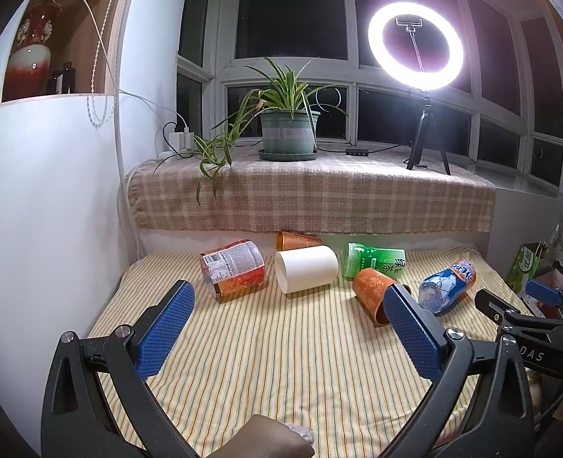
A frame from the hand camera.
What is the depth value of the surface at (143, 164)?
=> 48.3 cm
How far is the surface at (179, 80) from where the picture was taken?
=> 74.0 cm
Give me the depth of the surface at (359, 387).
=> 21.7 cm
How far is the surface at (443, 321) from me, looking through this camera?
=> 28.9 cm
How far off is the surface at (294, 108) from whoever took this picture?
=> 46.2 cm
